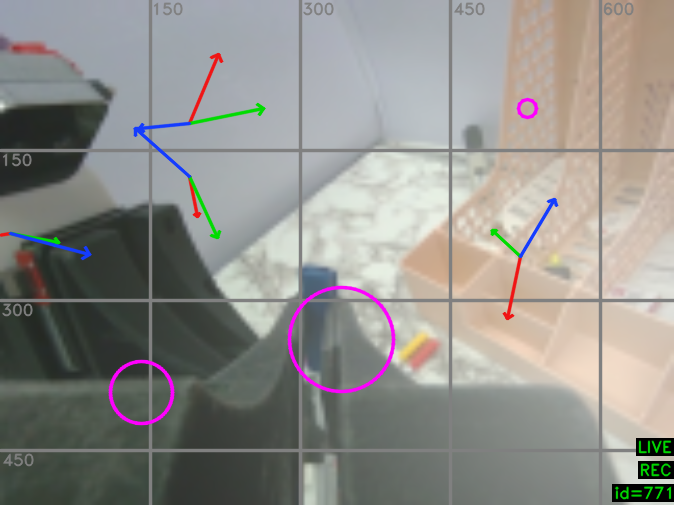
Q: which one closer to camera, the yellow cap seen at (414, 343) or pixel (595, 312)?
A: pixel (595, 312)
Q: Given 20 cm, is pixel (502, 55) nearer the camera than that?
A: No.
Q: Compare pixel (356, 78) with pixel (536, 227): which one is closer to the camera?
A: Pixel (536, 227) sits closer.
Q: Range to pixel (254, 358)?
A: 9.0 cm from the camera.
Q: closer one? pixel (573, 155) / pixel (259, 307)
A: That would be pixel (573, 155).
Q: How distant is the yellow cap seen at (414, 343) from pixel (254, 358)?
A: ~39.4 cm
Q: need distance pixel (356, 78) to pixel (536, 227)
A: Straight line: 50.1 cm.
